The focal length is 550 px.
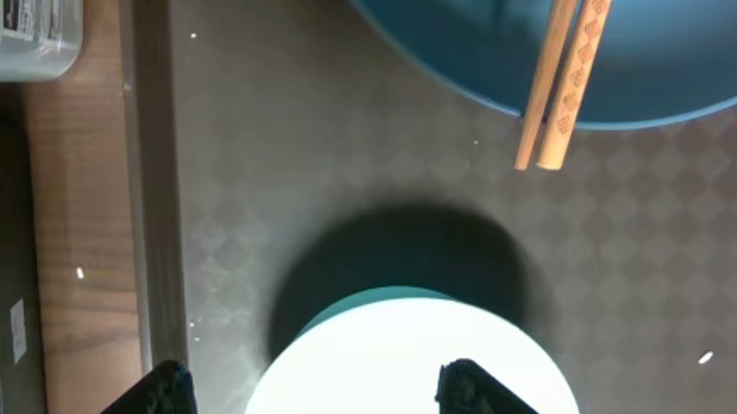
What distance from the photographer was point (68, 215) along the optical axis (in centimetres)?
21.5

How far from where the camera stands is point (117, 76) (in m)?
0.205

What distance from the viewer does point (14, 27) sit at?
0.148m

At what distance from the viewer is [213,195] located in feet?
0.712

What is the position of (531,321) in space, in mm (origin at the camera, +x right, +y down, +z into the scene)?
(67, 48, 239)

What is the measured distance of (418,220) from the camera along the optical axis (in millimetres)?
227

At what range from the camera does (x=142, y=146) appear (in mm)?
210

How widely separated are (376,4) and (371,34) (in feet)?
0.126

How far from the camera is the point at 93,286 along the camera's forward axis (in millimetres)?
222

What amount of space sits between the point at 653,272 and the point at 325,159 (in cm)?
14.4

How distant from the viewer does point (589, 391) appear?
248mm

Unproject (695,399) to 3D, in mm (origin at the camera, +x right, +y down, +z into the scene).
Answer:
(140, 83, 253)

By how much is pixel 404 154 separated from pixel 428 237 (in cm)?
3.5

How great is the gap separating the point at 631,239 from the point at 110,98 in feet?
0.715

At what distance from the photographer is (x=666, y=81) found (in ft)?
0.633

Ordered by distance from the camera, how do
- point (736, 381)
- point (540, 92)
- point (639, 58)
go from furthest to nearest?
point (736, 381), point (639, 58), point (540, 92)

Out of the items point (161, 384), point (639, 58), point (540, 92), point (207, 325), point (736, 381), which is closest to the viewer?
point (161, 384)

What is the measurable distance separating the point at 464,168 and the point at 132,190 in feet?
0.439

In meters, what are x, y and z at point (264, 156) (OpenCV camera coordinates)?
(-0.042, -0.020, 0.216)

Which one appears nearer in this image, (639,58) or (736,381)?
(639,58)

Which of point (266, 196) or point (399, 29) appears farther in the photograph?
point (266, 196)

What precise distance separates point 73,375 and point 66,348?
13 mm

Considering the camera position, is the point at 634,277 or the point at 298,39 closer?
the point at 298,39
